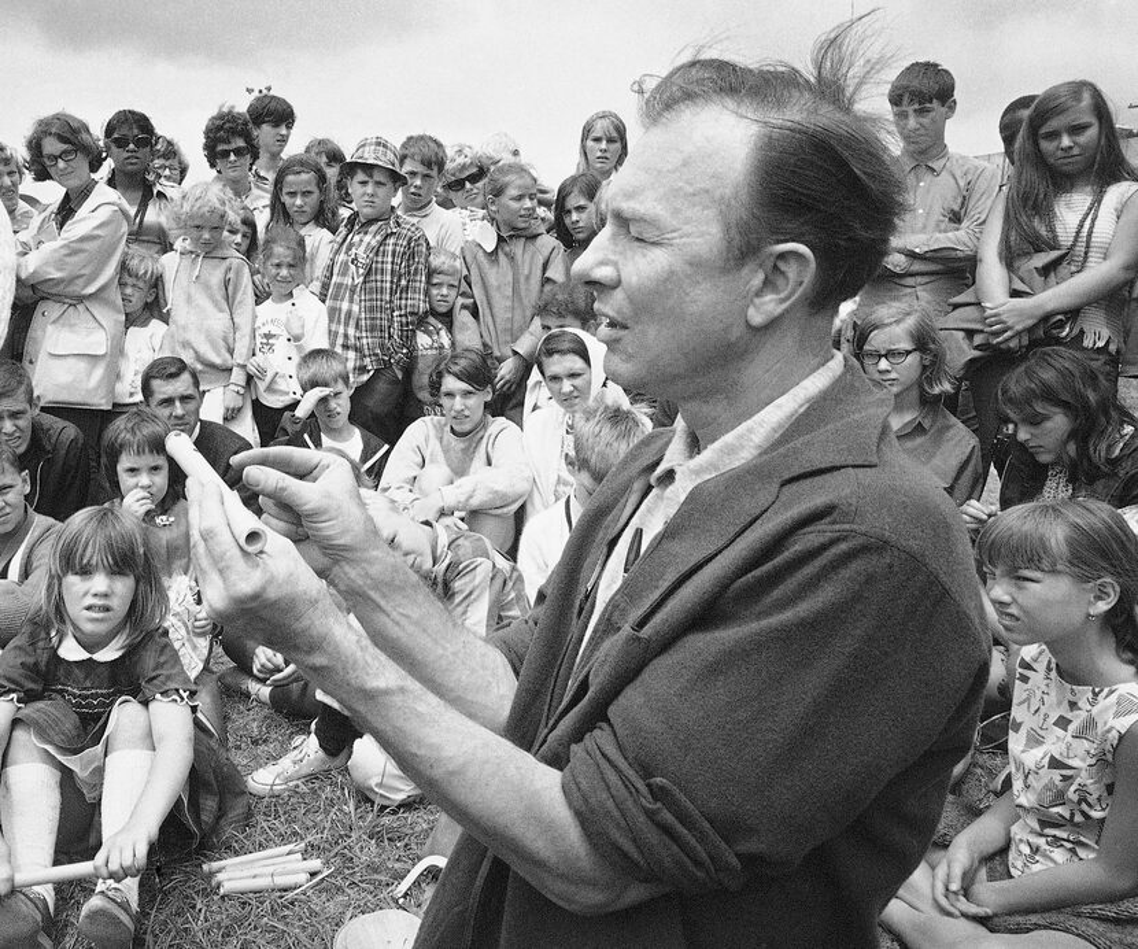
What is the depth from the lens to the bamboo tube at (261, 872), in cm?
349.2
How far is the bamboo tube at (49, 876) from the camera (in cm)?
303.3
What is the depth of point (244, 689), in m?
4.98
